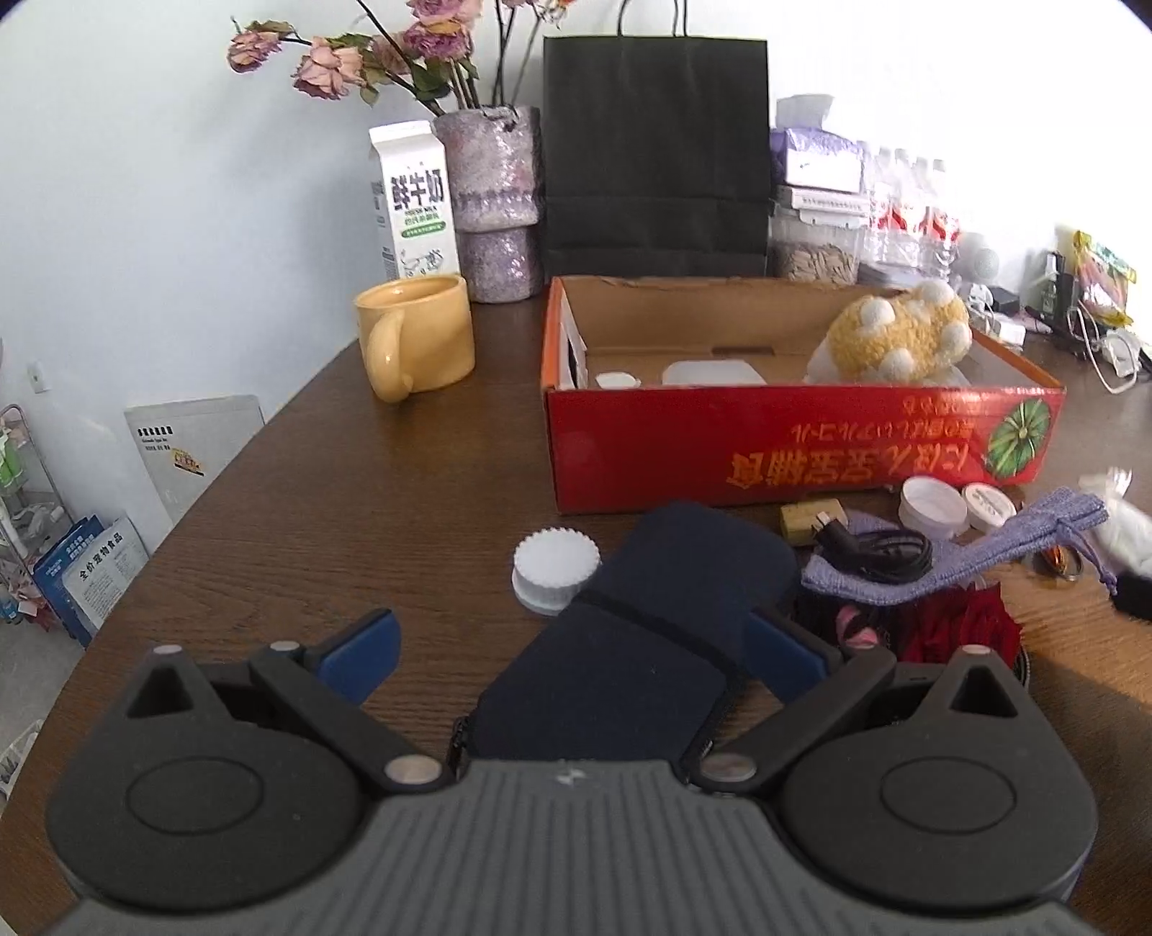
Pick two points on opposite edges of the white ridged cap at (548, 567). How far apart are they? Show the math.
Actual size: about 4.2 cm
Edges: (520, 602), (579, 531)
Size in the image = sqrt((579 - 520)^2 + (602 - 531)^2) = 92 px
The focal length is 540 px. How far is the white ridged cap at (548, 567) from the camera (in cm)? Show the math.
Distance = focal length * actual size / size in the image = 540 * 4.2 / 92 = 24.7 cm
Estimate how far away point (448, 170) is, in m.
0.527
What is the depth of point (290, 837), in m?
0.042
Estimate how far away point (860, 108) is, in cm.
52.0
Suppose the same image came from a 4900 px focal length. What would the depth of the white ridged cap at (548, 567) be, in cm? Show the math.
Distance = focal length * actual size / size in the image = 4900 * 4.2 / 92 = 223.7 cm
